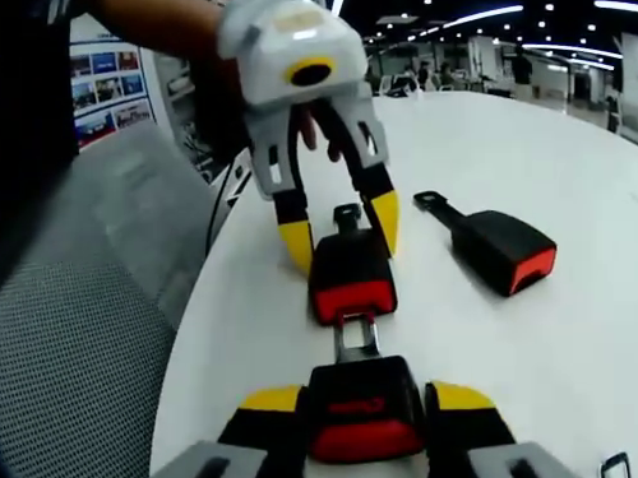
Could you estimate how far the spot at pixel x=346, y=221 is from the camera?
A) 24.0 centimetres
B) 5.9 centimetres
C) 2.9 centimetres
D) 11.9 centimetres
A
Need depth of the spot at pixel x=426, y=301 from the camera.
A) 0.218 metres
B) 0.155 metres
B
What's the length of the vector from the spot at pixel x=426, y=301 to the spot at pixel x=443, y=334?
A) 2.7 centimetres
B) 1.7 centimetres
A
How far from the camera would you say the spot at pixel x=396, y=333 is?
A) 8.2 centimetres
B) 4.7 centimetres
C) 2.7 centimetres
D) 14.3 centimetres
D
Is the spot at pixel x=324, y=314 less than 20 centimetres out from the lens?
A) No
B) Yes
B
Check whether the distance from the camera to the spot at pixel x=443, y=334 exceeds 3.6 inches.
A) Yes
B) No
A
